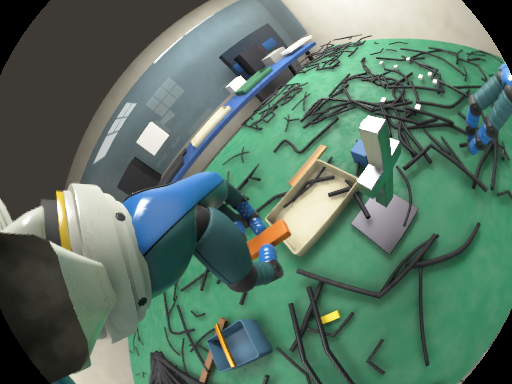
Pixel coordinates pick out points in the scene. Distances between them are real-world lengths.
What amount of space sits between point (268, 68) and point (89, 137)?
341.0cm

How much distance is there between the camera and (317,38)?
2.311m

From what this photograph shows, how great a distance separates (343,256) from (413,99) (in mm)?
586

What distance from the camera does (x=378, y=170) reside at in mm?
173

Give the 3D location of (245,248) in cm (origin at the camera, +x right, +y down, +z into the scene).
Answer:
(-0.6, 3.2, 9.3)

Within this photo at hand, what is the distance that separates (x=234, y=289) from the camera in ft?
0.303

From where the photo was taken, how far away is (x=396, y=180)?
313 millimetres

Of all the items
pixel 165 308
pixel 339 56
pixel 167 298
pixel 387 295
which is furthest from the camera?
pixel 339 56

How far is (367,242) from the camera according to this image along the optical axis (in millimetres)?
302

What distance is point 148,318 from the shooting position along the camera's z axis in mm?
682

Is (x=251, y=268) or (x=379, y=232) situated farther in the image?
(x=379, y=232)

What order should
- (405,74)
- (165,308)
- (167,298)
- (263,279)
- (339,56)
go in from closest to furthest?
(263,279) → (405,74) → (165,308) → (167,298) → (339,56)

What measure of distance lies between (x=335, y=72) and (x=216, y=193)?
1.064m

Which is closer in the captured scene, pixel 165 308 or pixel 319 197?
pixel 319 197

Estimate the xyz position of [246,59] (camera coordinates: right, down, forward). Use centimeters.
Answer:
(-14.2, -198.2, 199.5)

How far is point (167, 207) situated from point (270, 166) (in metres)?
0.620

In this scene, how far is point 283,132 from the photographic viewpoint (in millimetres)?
740

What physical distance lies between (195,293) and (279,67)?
88.43 inches

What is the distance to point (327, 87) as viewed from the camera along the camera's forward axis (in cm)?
71.0

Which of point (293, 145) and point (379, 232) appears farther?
point (293, 145)

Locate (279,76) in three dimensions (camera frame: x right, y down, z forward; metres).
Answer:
(0.441, -2.168, 2.653)

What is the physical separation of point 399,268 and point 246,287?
12.46 inches

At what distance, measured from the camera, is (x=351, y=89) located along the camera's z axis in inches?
22.91
